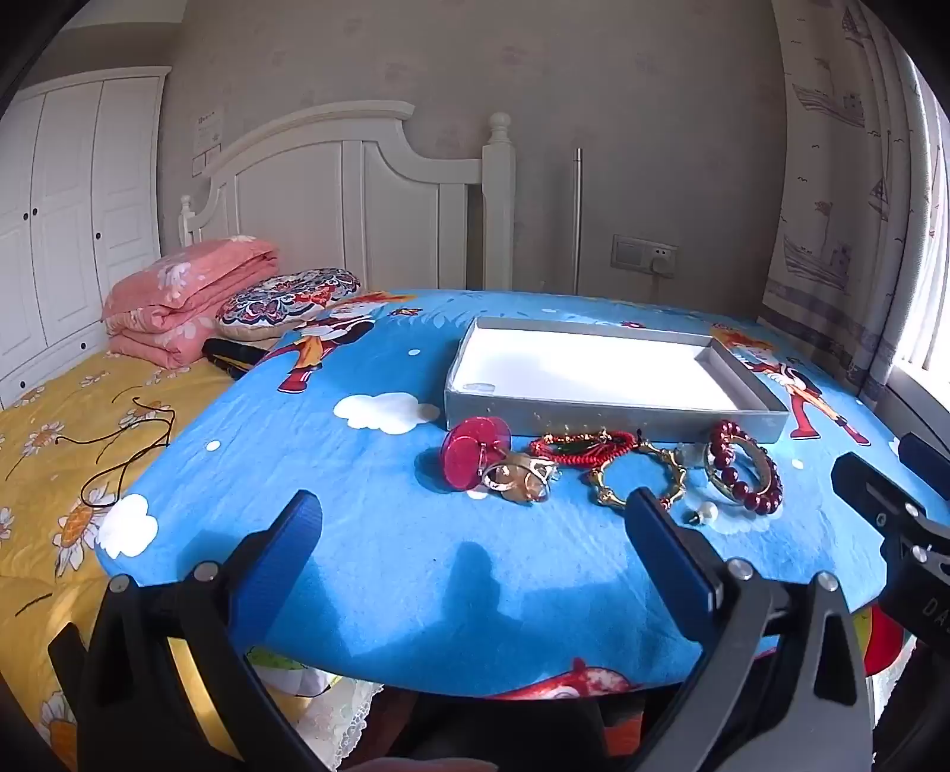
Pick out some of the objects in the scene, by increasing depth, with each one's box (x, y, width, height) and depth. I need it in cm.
red bead bracelet: [704, 420, 79, 95], 19.8 cm
gold bracelet: [588, 436, 99, 75], 20.1 cm
dark pink round object: [440, 417, 71, 74], 20.8 cm
red bead bracelet: [528, 431, 111, 38], 23.4 cm
gray rectangular box: [445, 317, 343, 127], 34.0 cm
patterned pillow: [216, 268, 144, 73], 68.6 cm
white wooden headboard: [179, 100, 336, 189], 94.1 cm

